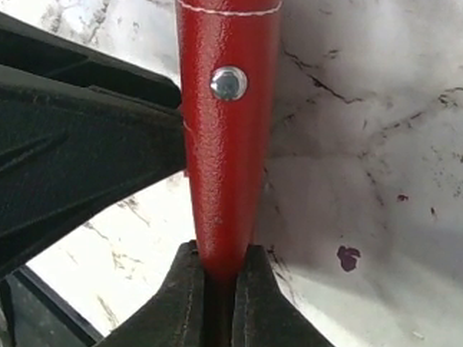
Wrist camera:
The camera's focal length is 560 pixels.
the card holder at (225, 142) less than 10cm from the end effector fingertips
Yes.
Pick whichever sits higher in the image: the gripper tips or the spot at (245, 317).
The gripper tips.
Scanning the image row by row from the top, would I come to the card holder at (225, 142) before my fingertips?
Yes.
